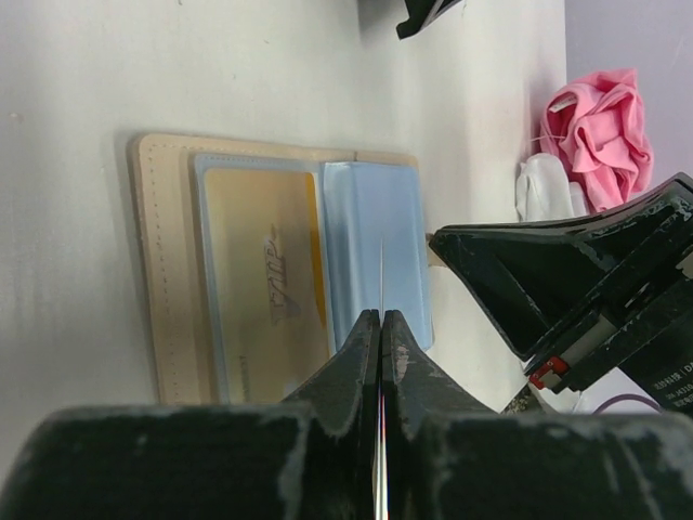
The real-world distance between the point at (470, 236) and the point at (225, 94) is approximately 0.133 m.
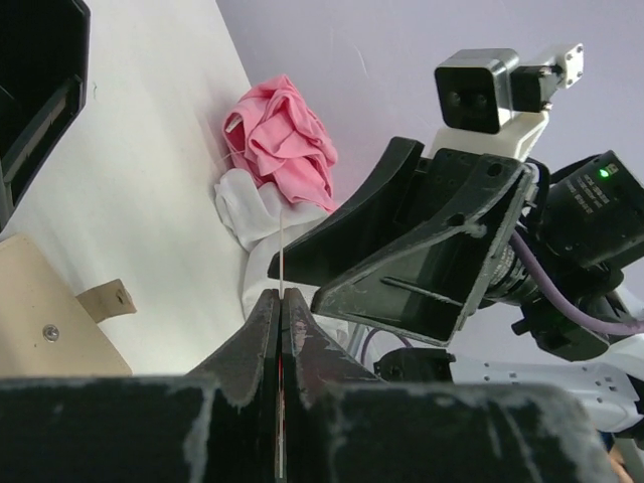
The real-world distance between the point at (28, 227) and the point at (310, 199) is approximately 0.299 m.
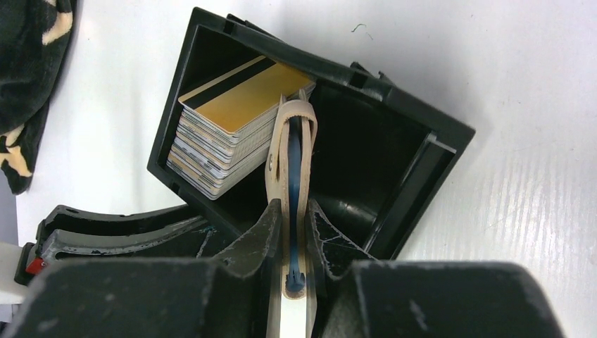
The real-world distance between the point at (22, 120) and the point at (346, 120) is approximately 0.492 m.
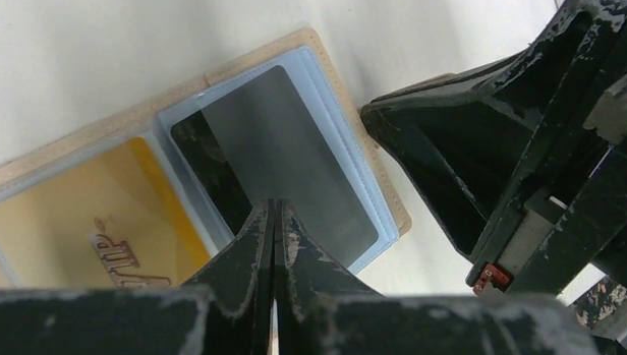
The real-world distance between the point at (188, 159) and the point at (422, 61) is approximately 0.137 m.
